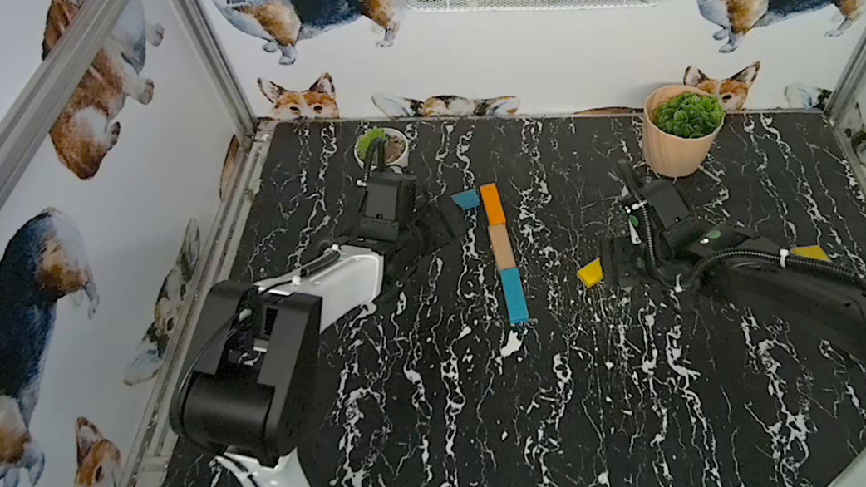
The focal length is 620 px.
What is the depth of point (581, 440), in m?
0.85
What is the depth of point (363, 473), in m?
0.82
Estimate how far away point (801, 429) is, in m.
0.86
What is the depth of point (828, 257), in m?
1.03
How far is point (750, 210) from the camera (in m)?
1.10
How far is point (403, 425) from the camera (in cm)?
86.4
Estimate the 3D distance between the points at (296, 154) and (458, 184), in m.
0.33
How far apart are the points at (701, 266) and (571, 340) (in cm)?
36.6
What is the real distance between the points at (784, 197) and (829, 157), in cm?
14.7
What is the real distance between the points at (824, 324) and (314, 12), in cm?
92.4
